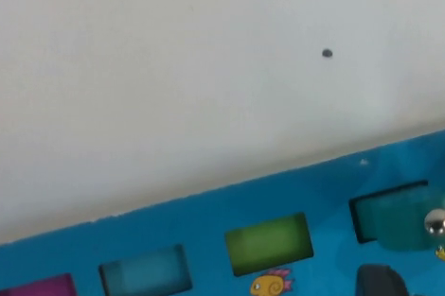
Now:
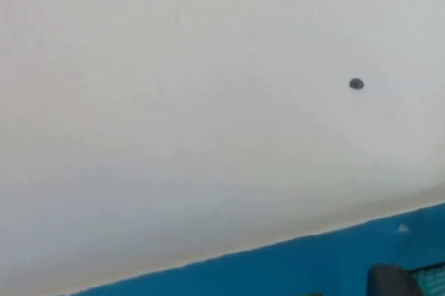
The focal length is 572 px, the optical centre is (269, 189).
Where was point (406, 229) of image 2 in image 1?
[366, 162]
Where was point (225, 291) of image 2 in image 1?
[232, 212]
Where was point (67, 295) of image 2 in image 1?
[116, 215]
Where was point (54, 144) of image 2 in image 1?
[99, 105]
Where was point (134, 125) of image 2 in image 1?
[159, 90]
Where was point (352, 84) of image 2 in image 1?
[324, 53]
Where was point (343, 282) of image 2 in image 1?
[319, 203]
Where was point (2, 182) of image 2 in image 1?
[61, 135]
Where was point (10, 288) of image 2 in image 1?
[70, 215]
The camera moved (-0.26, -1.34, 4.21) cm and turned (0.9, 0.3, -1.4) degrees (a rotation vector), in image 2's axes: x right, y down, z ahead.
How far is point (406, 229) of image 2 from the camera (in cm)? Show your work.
Match in image 1: (366, 162)
Lens distortion: small
Without the rotation = (366, 162) rotated by (-0.9, -0.3, 1.4) degrees = (363, 173)
Parallax in y = 173 - 229 = -56 px
Pixels from centre = 173 - 189 = -16 px
Depth = (focal length · move down - pixels from centre · move ahead) / parallax = (572 · (-1.34) - (-16) · 4.21) / (-56) = (-766.48 - (-67.36)) / (-56) = -699.12 / (-56) = 12.5 cm
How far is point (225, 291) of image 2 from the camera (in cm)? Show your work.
Match in image 1: (232, 212)
Lens distortion: small
Without the rotation = (232, 212) rotated by (-0.9, -0.3, 1.4) degrees = (228, 220)
Parallax in y = 220 - 291 = -71 px
Pixels from centre = 220 - 189 = 31 px
Depth = (focal length · move down - pixels from centre · move ahead) / parallax = (572 · (-1.34) - 31 · 4.21) / (-71) = (-766.48 - 130.51) / (-71) = -896.99 / (-71) = 12.6 cm
